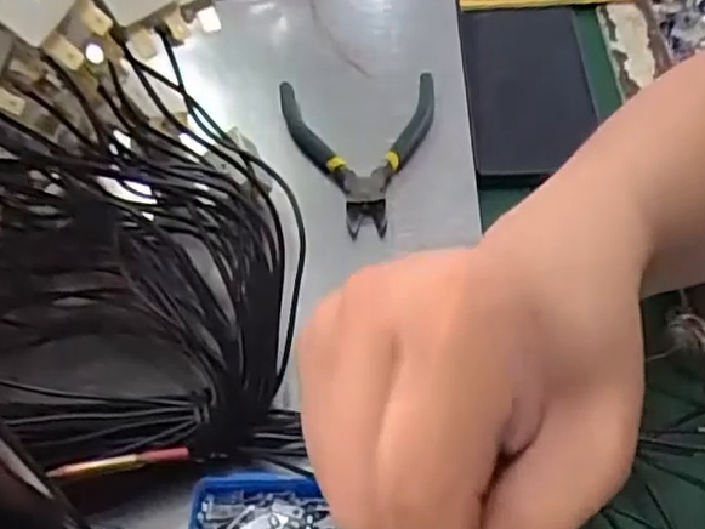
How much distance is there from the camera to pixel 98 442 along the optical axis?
12.27 inches

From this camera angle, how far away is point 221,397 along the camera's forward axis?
0.317 meters

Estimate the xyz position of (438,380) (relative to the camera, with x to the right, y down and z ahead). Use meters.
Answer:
(0.017, 0.023, 0.153)

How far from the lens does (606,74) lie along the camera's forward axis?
0.630 meters

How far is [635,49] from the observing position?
0.550 m

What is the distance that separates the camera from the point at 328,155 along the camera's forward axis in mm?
443

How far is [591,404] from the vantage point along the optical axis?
0.180 m

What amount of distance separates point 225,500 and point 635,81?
378mm

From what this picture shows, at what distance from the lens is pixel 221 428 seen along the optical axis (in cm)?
31.3

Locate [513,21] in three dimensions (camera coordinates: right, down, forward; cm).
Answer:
(11.5, -16.8, 58.3)

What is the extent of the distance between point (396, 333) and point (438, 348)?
0.037ft

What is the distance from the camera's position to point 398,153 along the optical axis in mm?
441

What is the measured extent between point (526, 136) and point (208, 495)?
437mm

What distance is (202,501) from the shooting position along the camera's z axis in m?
0.307

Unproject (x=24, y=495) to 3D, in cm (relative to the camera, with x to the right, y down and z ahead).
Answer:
(-5.8, 4.1, 13.9)
